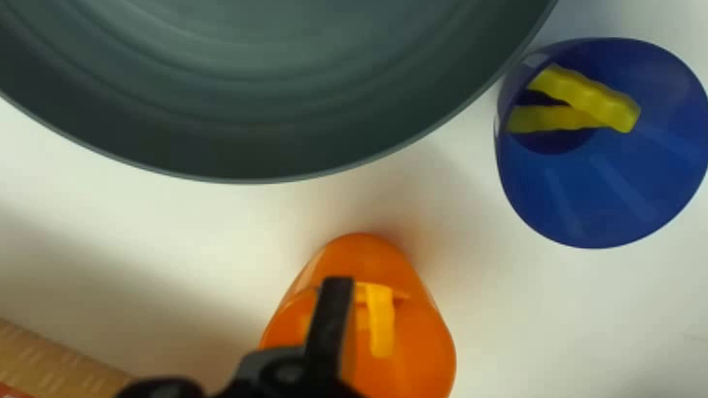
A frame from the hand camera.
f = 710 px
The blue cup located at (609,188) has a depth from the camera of 29.1 cm.
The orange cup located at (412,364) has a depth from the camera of 30.4 cm.
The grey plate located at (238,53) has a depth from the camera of 29.1 cm.
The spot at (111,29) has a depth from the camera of 28.4 cm.
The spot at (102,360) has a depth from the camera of 36.5 cm.
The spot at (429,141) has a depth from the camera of 32.4 cm.
